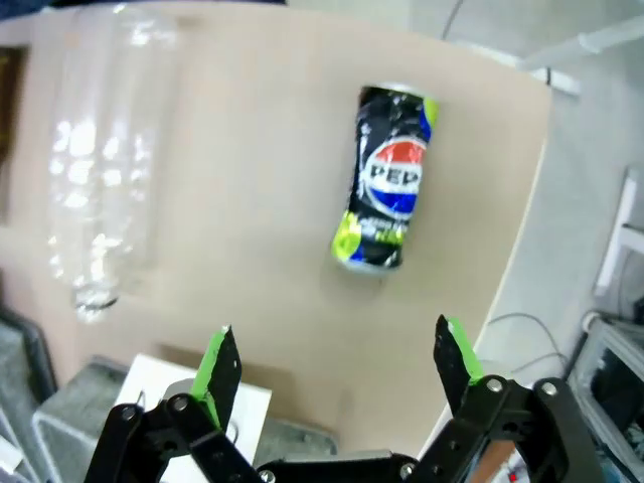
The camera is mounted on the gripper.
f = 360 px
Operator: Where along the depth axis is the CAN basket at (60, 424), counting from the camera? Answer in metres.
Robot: Approx. 0.234m.
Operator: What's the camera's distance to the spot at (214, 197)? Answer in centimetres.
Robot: Approx. 27.1cm.
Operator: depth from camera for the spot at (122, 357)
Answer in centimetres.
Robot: Approx. 32.4cm.
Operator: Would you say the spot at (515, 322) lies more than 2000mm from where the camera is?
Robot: Nope.
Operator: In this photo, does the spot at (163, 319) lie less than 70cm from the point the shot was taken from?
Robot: Yep.
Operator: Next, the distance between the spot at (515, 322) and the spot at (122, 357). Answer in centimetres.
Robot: Approx. 120.1cm.
